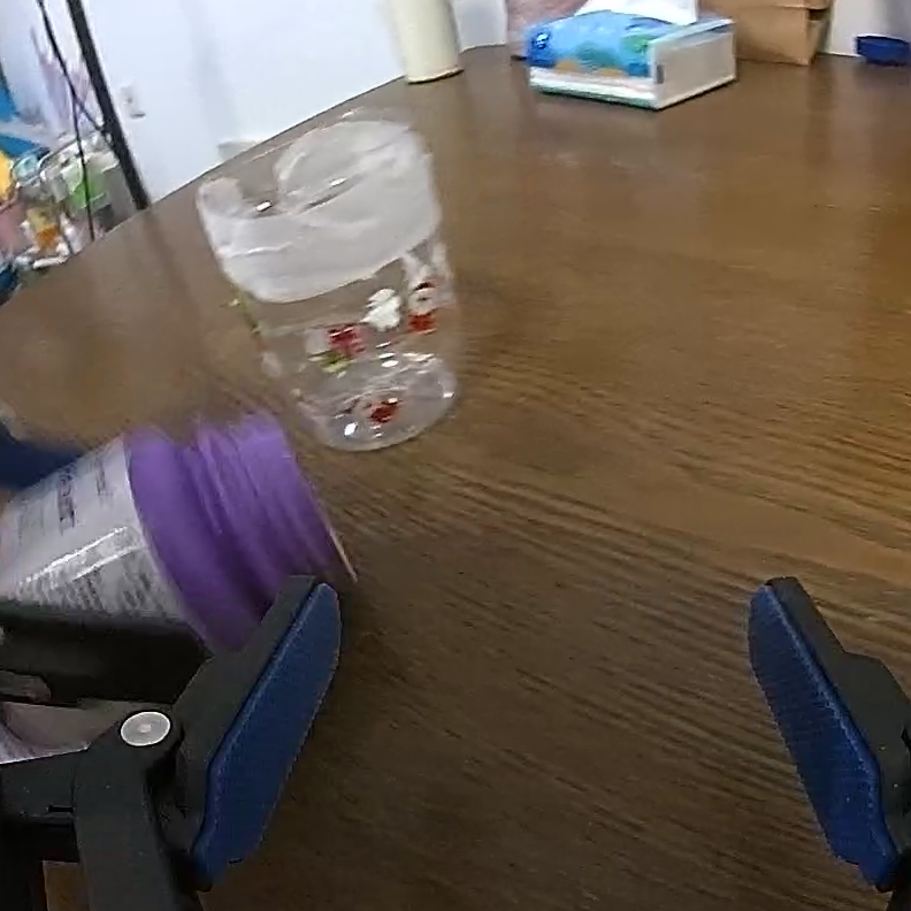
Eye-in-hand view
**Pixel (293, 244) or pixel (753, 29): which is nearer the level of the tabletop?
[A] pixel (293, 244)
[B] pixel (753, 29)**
[B] pixel (753, 29)

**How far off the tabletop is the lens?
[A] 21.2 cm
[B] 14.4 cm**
[B] 14.4 cm

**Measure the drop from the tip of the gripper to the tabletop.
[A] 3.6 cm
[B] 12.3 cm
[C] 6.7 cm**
[A] 3.6 cm

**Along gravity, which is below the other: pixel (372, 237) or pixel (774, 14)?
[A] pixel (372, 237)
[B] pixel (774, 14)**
[B] pixel (774, 14)

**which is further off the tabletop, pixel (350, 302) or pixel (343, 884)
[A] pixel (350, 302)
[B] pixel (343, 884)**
[A] pixel (350, 302)

